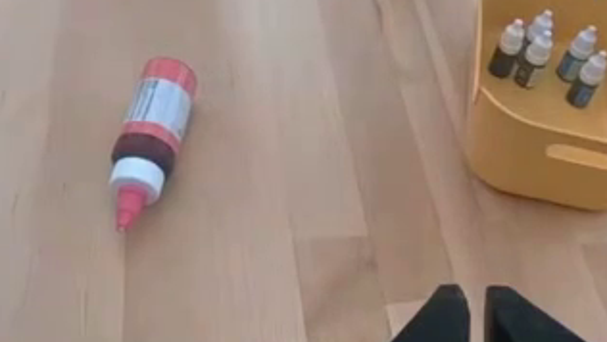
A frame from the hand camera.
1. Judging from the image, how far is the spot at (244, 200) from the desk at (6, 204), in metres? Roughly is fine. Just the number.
0.13
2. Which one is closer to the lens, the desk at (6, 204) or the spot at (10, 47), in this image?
desk at (6, 204)
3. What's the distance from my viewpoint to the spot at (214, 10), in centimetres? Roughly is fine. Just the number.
51
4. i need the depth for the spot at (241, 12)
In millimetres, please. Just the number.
513
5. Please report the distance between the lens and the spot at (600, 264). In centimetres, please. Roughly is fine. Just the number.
39
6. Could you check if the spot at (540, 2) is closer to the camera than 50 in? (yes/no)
Yes
